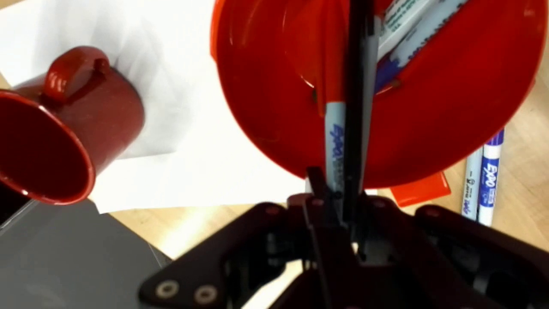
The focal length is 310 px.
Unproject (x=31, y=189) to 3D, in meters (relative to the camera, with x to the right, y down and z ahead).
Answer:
(-0.179, 0.025, 0.232)

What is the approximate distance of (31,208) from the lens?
0.963 meters

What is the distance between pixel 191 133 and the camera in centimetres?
27.4

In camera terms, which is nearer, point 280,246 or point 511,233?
point 280,246

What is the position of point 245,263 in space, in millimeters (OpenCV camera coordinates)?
(-9, 34, 100)

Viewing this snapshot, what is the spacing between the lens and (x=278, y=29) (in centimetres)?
19.7

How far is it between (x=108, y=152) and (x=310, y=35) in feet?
0.532

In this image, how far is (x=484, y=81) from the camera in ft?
0.509

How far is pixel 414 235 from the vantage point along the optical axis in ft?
0.325

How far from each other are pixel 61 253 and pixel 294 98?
1.214 meters

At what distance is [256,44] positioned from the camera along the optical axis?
0.179 meters

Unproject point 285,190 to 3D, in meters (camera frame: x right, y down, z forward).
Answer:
(0.010, 0.032, 0.285)

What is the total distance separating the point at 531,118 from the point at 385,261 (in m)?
0.189

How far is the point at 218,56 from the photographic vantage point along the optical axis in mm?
146

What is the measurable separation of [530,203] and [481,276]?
7.99 inches

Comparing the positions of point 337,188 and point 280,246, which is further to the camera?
point 337,188

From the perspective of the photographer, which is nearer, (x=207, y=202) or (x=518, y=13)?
(x=518, y=13)

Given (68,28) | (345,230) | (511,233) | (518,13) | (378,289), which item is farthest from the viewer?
(511,233)

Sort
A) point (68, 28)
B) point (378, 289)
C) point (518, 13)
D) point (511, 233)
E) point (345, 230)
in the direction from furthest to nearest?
point (511, 233)
point (68, 28)
point (518, 13)
point (345, 230)
point (378, 289)

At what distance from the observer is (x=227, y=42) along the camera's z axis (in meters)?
0.152

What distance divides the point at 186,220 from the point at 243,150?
122mm

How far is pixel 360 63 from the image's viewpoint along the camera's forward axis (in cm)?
12.8

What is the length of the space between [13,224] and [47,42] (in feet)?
3.048
